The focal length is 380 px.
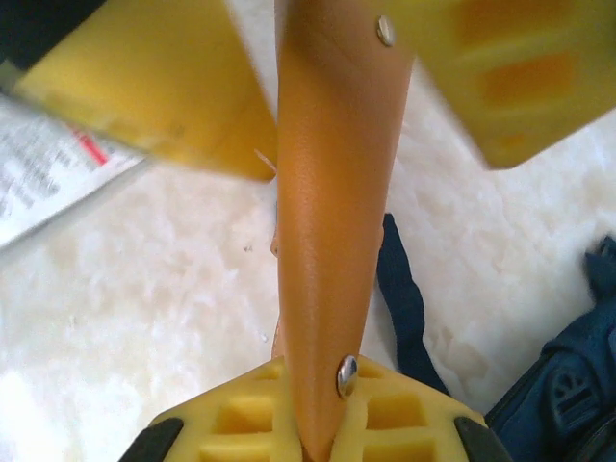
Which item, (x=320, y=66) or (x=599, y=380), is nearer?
(x=320, y=66)

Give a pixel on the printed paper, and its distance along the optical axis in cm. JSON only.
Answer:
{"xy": [48, 173], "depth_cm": 23.1}

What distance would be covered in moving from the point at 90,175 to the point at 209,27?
0.185 m

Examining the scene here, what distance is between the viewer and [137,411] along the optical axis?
0.648 ft

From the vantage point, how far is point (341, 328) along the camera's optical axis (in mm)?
63

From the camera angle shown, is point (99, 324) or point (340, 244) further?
point (99, 324)

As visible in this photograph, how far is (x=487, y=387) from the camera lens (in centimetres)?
24.0

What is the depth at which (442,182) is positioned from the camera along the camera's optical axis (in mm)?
302

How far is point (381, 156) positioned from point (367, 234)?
0.045 feet

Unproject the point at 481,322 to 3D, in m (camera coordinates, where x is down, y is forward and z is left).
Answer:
(0.060, 0.258, -0.119)

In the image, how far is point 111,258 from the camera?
8.93 inches

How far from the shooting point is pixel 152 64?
83 millimetres

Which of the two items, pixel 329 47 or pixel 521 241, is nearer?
pixel 329 47

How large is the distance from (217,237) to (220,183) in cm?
4.1

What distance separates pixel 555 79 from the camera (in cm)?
3.9

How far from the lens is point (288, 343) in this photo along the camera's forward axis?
0.208 feet

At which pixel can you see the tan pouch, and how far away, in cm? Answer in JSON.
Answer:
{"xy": [332, 192], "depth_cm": 6.0}

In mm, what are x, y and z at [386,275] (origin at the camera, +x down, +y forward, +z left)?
(27, 250, -52)

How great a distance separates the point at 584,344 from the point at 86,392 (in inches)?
10.50
